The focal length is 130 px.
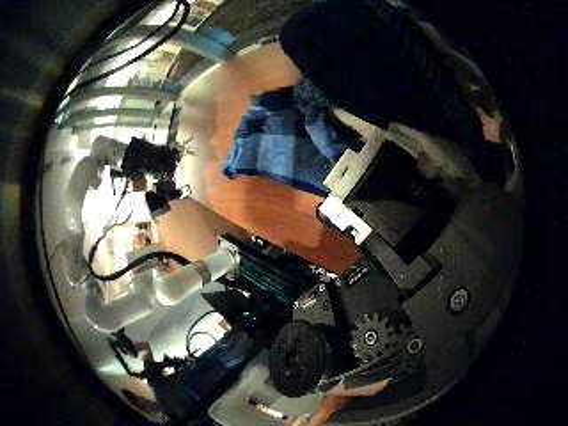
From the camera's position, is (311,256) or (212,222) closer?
(311,256)

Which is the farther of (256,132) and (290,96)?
(256,132)

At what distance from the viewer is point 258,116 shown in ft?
0.913

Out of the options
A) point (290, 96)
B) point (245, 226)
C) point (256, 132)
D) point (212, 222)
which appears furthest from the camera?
point (212, 222)

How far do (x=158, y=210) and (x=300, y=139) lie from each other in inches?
15.45

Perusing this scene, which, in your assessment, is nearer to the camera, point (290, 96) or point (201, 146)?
point (290, 96)

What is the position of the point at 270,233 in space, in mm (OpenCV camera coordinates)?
(-22, 62, 344)

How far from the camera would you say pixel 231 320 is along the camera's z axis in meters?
0.356

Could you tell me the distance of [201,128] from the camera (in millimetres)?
449

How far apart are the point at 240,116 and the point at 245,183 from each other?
0.205 metres

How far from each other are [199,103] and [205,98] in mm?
46

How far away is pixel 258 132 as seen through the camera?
286mm

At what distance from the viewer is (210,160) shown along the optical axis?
435mm

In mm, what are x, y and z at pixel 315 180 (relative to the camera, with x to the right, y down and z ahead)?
(67, -55, 244)

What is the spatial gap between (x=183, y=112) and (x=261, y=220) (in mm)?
785

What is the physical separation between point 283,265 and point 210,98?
0.711 m

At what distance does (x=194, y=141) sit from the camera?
1.601 feet

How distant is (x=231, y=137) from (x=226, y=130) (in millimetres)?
43

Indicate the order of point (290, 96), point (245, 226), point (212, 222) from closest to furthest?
1. point (290, 96)
2. point (245, 226)
3. point (212, 222)

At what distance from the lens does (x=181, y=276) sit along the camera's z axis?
0.350 metres

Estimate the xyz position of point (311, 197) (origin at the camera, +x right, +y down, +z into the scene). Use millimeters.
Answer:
(67, -24, 274)

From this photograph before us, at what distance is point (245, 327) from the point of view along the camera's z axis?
0.340 meters

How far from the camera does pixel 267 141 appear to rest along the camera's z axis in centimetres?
27.7
